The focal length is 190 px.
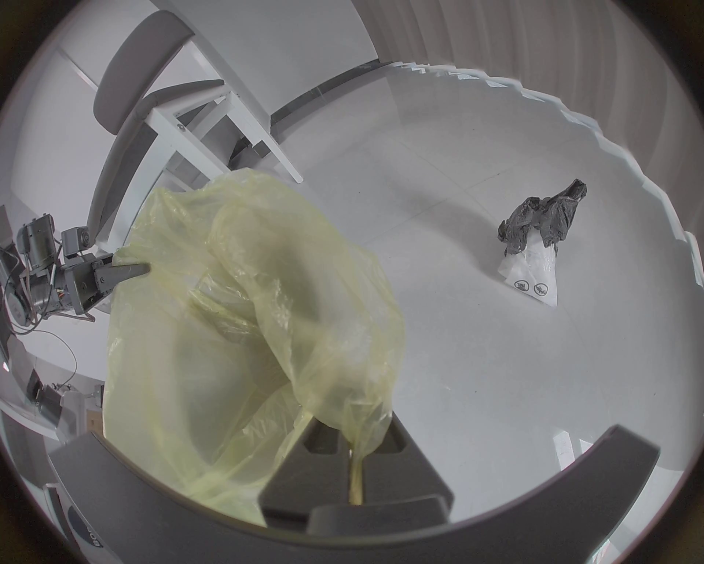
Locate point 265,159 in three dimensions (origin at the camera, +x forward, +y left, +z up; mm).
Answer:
(983, 532, 759)

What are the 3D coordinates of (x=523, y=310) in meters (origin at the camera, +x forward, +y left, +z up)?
(0.244, -0.281, -0.045)

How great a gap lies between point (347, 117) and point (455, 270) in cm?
95.9

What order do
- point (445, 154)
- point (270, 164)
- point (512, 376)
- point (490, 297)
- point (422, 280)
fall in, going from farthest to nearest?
point (270, 164), point (445, 154), point (422, 280), point (490, 297), point (512, 376)

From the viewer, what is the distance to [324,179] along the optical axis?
0.596 m

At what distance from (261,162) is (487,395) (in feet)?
4.593

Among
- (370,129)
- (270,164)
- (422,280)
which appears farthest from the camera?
(270,164)

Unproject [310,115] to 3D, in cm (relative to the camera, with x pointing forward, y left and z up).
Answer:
(105.9, 29.3, 118.3)

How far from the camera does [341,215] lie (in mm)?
490

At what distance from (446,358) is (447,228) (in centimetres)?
24.8

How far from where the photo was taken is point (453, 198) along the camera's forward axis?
37.2cm

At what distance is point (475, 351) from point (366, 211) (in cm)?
38.4

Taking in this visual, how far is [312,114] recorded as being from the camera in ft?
3.457

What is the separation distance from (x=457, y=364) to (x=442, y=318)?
8.0 cm

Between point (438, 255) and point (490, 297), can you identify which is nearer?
point (490, 297)

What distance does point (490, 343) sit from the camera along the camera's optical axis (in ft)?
0.827

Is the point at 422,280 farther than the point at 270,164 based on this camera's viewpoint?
No

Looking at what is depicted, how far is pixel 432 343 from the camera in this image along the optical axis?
292mm

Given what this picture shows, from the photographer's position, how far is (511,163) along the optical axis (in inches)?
13.33

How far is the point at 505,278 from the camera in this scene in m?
0.258

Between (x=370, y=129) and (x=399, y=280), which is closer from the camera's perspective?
(x=399, y=280)

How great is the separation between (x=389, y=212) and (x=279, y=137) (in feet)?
4.025

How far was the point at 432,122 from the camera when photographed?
0.513 m
